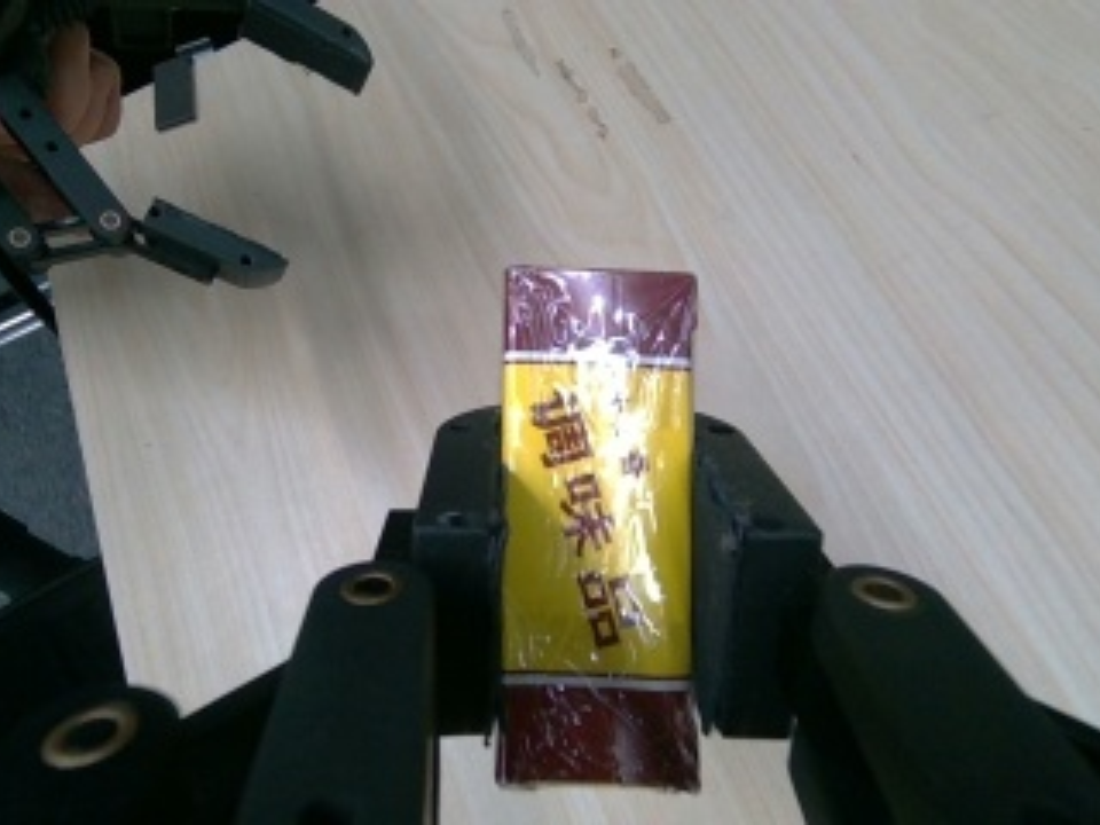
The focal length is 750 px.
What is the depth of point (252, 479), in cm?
30.2
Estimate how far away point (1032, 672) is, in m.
0.228
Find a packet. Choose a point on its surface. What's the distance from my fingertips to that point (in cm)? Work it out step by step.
Where the fingertips would meet: at (566, 455), depth: about 11.2 cm
Packet: at (596, 716), depth: about 8.5 cm
Forward = object depth - fingertip depth = 8.5 - 11.2 = -2.7 cm
Right of the fingertips: about 0.1 cm
Down from the fingertips: about 2.8 cm
Total distance = sqrt(forward^2 + right^2 + down^2) = sqrt((-2.7)^2 + 0.1^2 + 2.8^2) = 3.9 cm
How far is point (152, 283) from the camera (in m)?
0.346
